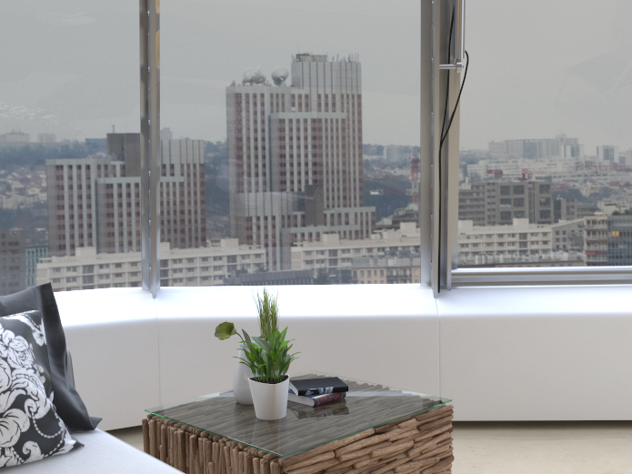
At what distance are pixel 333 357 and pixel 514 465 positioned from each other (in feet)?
3.65

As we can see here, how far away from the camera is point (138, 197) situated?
4.78 meters

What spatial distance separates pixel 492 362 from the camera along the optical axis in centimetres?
435

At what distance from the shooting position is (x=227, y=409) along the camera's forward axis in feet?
11.0

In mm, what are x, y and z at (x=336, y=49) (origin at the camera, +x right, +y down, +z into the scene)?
(116, -1038, 4438)

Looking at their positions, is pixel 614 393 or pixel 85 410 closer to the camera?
pixel 85 410

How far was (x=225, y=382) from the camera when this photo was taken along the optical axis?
447 centimetres

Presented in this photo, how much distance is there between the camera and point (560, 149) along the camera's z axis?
14.9 feet

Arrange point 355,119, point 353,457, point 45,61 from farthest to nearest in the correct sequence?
point 355,119 > point 45,61 > point 353,457

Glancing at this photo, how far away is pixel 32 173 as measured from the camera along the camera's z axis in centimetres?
445

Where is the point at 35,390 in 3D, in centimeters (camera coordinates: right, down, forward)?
(-94, 51, 273)

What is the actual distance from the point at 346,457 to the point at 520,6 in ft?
8.65

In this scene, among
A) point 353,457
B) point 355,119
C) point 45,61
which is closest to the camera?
point 353,457

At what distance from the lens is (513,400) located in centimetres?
436

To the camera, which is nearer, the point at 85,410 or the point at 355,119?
the point at 85,410

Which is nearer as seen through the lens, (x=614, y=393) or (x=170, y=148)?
(x=614, y=393)

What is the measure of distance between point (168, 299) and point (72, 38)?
1.54 meters

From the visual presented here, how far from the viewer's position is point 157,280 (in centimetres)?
496

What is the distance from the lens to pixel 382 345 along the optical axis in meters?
4.39

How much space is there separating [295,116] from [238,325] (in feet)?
3.99

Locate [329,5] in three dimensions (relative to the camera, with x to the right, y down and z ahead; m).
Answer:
(0.07, -1.26, 4.36)

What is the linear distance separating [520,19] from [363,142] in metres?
1.09

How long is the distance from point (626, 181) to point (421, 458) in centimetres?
224
